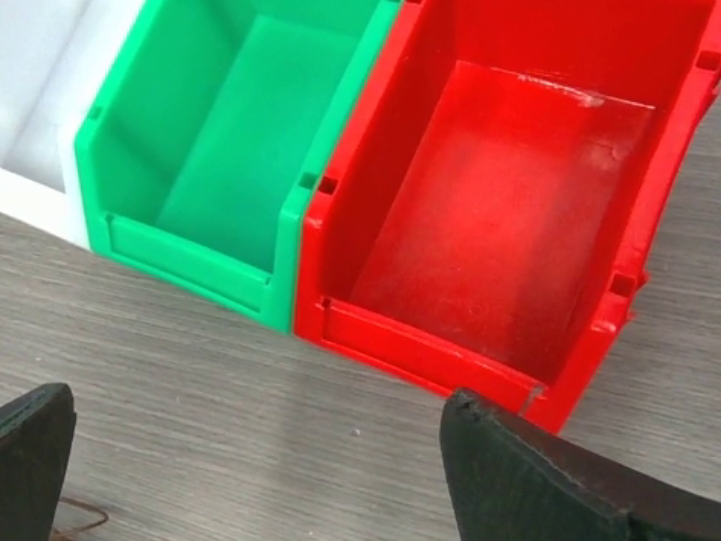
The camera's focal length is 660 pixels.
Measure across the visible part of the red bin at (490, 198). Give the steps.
True span ≈ 11.9 cm
Edges: (361, 96), (661, 213)
Apparent span = √((661 - 361)² + (213 - 96)²) = 322 px
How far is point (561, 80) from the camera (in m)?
0.317
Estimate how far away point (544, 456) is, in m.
0.099
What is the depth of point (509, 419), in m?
0.119
